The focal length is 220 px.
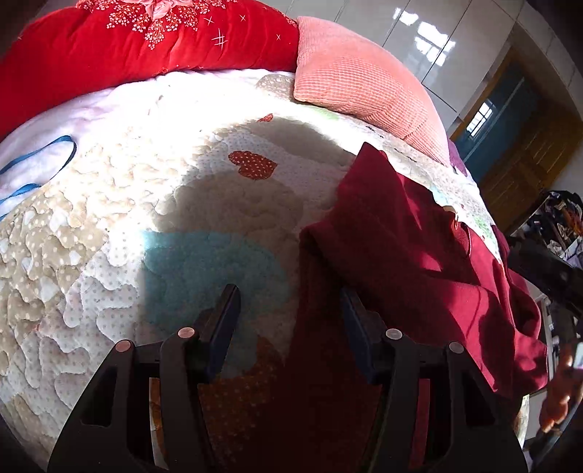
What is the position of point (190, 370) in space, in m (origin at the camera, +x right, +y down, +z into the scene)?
(-0.032, 0.044, 0.060)

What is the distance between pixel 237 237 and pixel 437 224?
239mm

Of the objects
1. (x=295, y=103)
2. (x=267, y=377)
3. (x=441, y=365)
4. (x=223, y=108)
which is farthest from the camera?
(x=295, y=103)

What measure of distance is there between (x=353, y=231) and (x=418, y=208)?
15.3cm

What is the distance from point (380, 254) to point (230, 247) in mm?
94

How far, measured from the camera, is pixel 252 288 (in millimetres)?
126

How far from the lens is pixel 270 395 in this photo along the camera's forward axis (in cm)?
9.1

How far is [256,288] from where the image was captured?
127 millimetres

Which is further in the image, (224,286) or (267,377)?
(224,286)

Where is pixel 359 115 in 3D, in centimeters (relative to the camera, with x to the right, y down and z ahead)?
(13.8, -23.9, 37.6)

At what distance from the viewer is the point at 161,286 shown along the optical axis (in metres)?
0.11

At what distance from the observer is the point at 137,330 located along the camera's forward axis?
0.09 metres

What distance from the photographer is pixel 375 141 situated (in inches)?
12.78

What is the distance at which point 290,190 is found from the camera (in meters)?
0.19

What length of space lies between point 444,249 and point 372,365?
0.710 ft

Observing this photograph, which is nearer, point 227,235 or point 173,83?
point 227,235

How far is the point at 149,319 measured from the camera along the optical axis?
93mm

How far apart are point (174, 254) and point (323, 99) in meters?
0.32

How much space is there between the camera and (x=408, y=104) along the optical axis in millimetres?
333

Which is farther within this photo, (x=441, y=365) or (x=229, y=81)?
(x=229, y=81)

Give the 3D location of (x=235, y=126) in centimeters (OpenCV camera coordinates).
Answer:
(-5.9, -12.5, 22.3)

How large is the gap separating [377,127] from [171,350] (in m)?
0.49

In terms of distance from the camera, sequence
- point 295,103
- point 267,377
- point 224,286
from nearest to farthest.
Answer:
1. point 267,377
2. point 224,286
3. point 295,103
